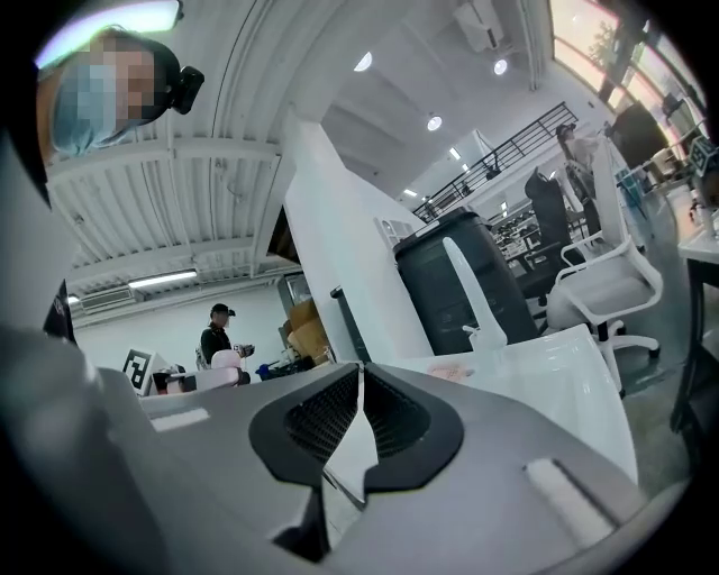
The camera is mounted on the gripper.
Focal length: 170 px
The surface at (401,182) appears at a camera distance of 4843 mm.
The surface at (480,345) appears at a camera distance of 349 mm.
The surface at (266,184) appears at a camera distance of 1626 mm.
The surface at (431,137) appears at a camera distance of 4056 mm.
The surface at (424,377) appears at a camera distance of 81 mm.
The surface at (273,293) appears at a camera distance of 3731 mm.
